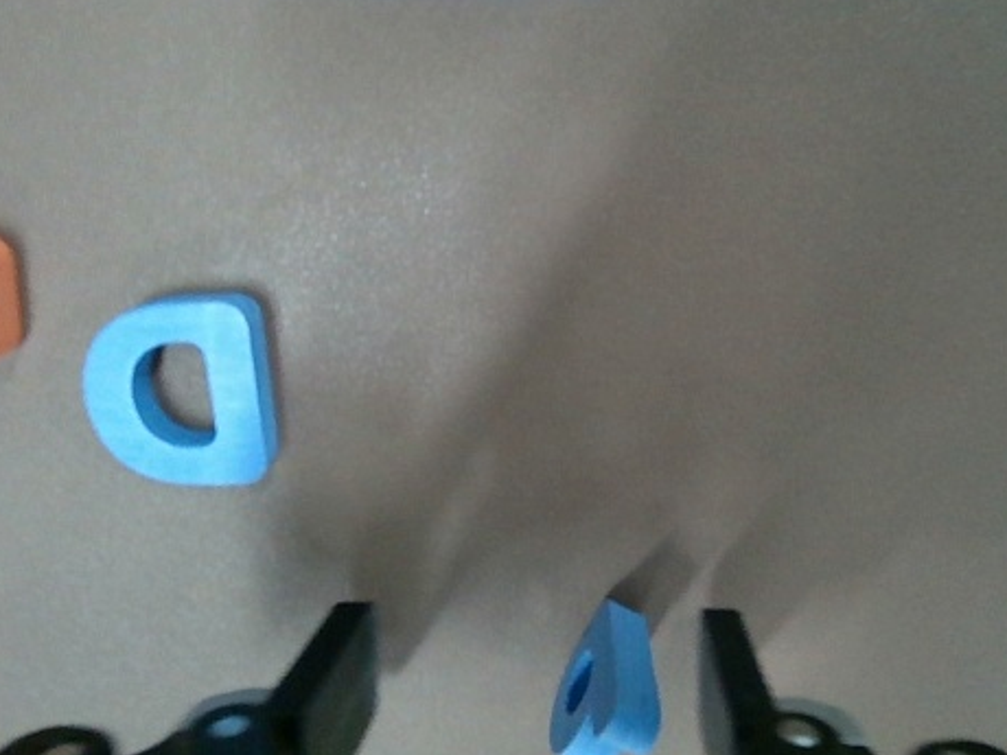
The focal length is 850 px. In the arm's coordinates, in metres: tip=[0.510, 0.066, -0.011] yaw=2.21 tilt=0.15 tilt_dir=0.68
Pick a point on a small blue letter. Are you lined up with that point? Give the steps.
Small blue letter: pixel (605, 690)
Spot straight below the gripper: (536, 669)
Error right in the picture ≈ 0.013 m
Error up in the picture ≈ 0.014 m, ignoring height (the point only appears below the landing spot because of the viewpoint)
Picture right, in the arm's axes = (cos(yaw), sin(yaw)) = (cos(2.21), sin(2.21)) = (-0.597, 0.803)
Picture up, in the arm's axes = (-sin(yaw), cos(yaw)) = (-0.803, -0.597)
Move = error right × picture right + error up × picture up = 0.013 × (-0.597, 0.803) + 0.014 × (-0.803, -0.597) = (-0.019, 0.002) m
New position = tip + move = (0.510, 0.066) + (-0.019, 0.002) = (0.491, 0.068) m
Length of the move = √((-0.019)² + 0.002²) = 0.019 m
Lined up (within 0.02 m)? 0.019 < 0.02, so yes
